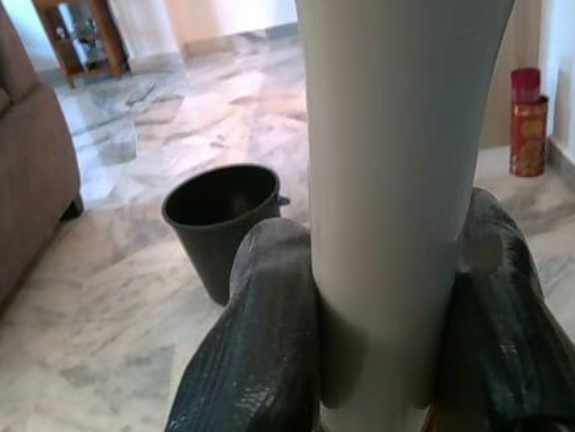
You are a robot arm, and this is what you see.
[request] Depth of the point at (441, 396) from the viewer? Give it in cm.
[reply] 7.6
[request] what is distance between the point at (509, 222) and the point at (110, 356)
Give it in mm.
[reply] 1282
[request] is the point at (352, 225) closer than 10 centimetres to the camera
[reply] Yes
